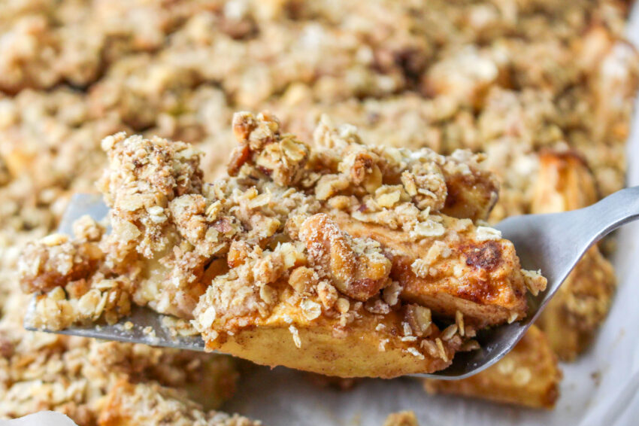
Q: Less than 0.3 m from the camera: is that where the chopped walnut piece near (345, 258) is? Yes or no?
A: yes
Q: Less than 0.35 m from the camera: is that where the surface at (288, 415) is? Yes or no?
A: yes
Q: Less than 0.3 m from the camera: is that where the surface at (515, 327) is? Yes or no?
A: yes
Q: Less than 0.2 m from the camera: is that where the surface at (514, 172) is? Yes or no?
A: no
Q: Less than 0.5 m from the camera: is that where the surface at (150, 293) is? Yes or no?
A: yes
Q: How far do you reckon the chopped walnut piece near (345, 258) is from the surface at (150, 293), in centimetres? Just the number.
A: 5.1
